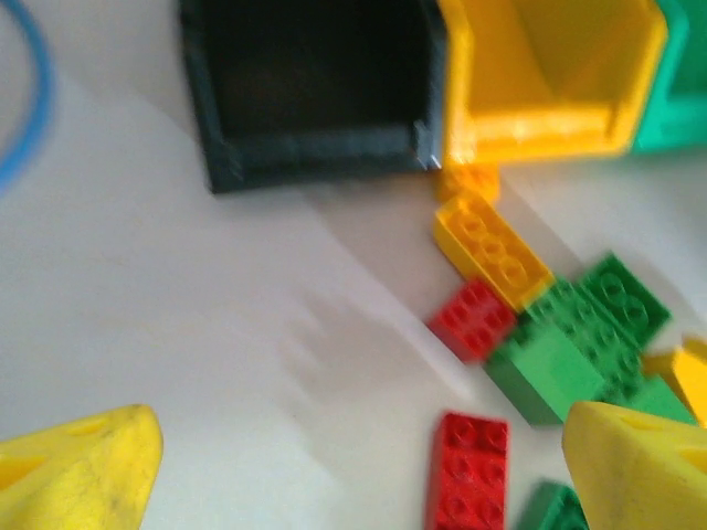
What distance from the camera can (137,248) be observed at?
0.740 ft

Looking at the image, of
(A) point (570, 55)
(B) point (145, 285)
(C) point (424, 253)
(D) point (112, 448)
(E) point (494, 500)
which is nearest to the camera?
(D) point (112, 448)

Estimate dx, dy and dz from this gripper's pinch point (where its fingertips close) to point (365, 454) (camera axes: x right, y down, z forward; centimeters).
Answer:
(0.4, 5.6, 11.4)

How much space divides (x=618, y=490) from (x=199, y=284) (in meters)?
0.20

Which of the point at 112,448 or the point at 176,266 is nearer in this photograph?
the point at 112,448

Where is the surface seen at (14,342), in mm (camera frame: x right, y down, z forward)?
(-160, 37, 202)

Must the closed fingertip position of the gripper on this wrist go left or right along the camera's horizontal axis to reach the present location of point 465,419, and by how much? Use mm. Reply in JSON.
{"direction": "right", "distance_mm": 52}

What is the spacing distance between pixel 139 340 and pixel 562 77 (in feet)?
0.98

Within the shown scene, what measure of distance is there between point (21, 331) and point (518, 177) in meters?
0.28

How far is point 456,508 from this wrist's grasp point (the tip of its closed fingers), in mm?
128

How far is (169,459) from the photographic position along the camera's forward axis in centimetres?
19.5

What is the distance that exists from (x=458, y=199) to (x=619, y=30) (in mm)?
131

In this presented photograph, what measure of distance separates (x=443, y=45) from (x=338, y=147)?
67 mm

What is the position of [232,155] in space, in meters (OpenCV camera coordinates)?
(-0.058, -0.052, 0.206)

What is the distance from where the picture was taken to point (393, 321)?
232 millimetres

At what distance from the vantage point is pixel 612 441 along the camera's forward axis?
7.7cm

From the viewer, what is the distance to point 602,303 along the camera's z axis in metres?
0.23

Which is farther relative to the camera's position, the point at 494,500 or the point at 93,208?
the point at 93,208

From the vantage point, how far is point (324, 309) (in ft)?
0.75

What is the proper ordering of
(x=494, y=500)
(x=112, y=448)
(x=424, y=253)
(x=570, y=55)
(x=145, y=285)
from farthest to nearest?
(x=570, y=55) → (x=424, y=253) → (x=145, y=285) → (x=494, y=500) → (x=112, y=448)

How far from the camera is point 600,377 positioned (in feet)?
0.67

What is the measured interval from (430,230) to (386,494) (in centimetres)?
14.0

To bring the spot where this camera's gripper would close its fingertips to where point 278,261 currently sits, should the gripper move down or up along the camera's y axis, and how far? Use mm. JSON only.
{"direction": "up", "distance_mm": 37}

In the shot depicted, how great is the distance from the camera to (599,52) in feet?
0.83

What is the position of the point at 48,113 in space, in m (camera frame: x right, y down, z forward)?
(-0.173, -0.085, 0.243)

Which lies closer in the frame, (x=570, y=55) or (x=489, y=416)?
(x=489, y=416)

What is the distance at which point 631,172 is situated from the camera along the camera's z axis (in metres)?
0.29
